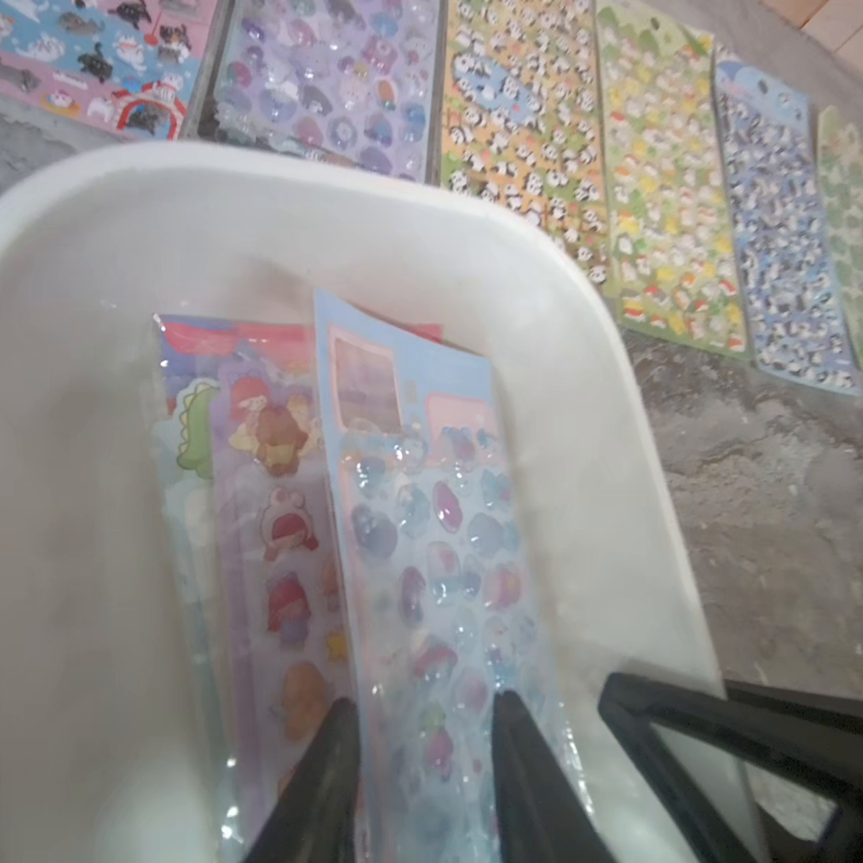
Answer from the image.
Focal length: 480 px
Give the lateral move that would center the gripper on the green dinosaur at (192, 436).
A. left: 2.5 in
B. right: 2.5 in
A.

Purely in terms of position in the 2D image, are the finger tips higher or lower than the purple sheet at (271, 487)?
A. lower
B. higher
A.

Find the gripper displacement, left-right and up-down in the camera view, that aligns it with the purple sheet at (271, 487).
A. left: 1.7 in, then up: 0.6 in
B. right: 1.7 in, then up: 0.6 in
A.

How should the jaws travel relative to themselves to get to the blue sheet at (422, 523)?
Left: 0.1 in, then up: 0.0 in, then forward: 2.3 in.

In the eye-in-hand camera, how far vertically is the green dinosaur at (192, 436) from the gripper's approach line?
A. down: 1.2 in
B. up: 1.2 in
B.

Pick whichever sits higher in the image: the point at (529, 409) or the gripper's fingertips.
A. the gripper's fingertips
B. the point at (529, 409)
B.

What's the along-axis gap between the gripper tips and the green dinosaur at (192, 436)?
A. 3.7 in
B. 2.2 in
B.

